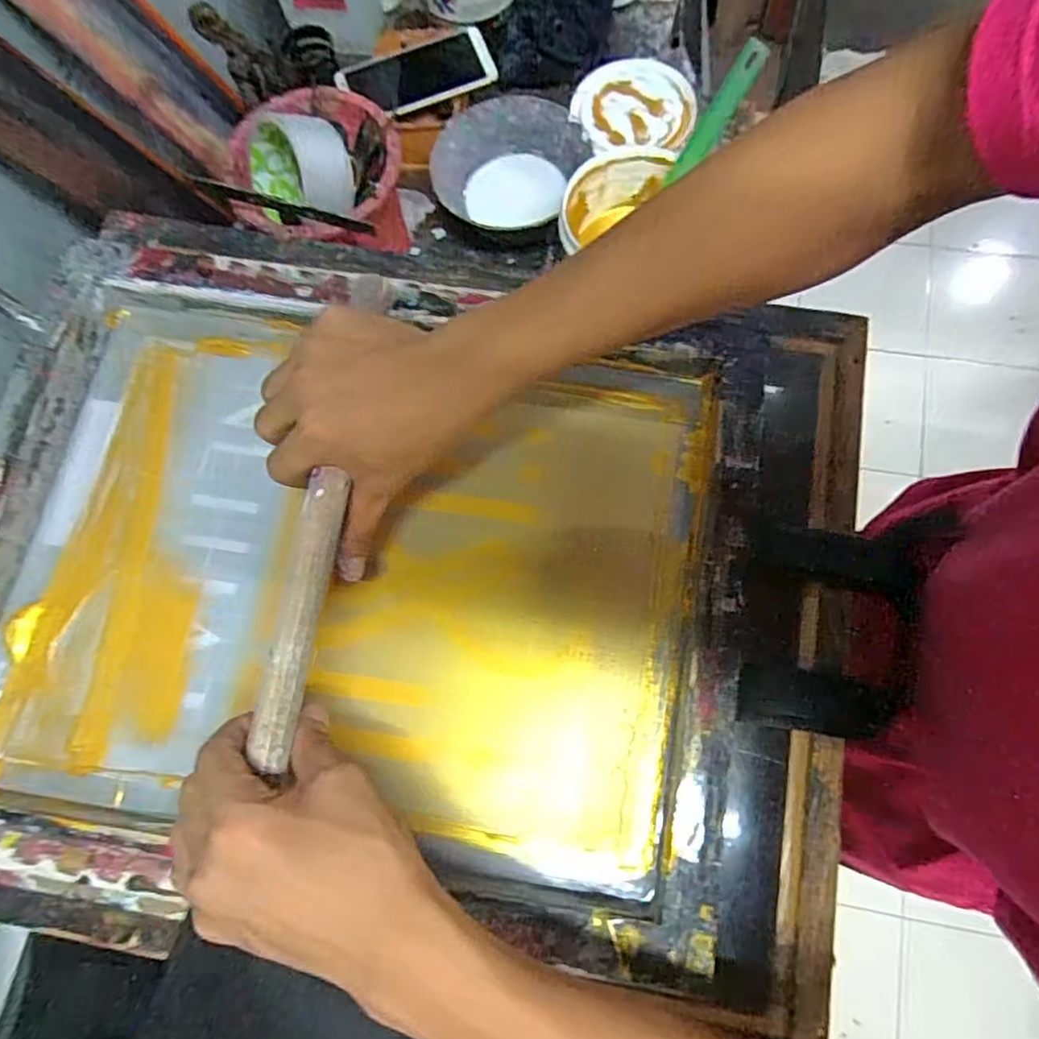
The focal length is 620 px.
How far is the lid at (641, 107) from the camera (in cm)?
65.7
